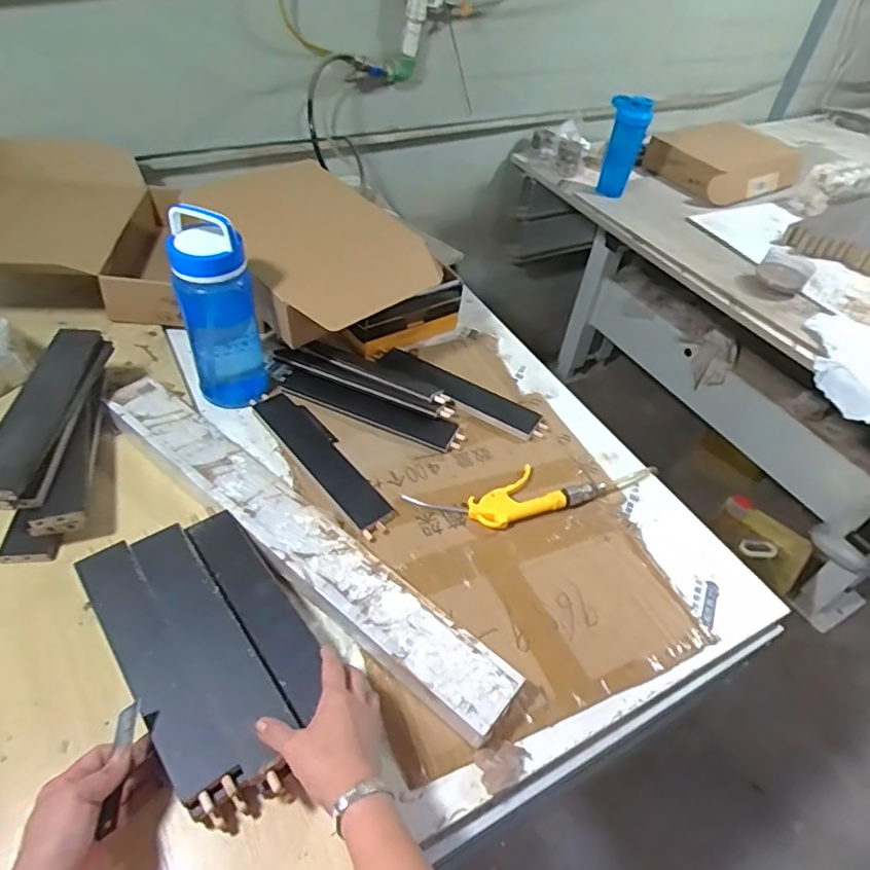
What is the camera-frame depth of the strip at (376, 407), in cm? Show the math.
Opposite edges: (277, 379), (455, 442)
Actual size across the line of sight ≈ 29.3 cm
Size in the image = √((455 - 277)² + (442 - 379)²) = 189 px
Focal length ≈ 590 px
Distance = focal length × actual size / size in the image = 590 × 29.3 / 189 = 91.5 cm
